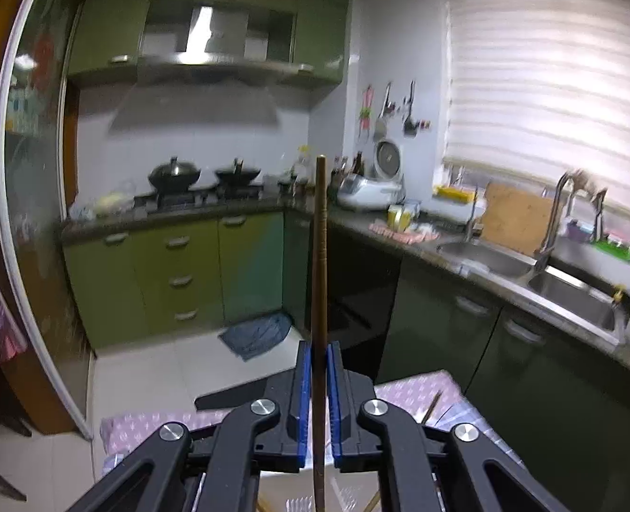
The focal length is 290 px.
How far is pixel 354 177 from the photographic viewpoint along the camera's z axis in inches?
59.42

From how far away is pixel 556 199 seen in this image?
0.80 meters

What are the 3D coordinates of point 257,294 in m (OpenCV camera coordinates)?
(-0.363, 0.241, 1.812)

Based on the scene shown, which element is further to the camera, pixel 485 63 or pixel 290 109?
pixel 290 109

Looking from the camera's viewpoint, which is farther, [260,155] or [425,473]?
[260,155]

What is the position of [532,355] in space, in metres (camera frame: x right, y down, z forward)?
(0.595, 0.258, 0.597)

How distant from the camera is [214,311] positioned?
66.01 inches

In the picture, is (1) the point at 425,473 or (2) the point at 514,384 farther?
(2) the point at 514,384

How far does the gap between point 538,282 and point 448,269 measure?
1.162 ft

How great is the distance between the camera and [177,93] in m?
1.58

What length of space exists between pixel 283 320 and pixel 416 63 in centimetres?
184.6

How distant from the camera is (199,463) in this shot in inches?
2.45

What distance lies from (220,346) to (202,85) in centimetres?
173.0

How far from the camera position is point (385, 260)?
1.08m

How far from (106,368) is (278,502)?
167.8 centimetres

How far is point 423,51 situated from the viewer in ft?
4.30

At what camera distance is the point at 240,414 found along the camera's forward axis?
75mm

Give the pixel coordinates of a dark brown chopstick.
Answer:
(320,263)
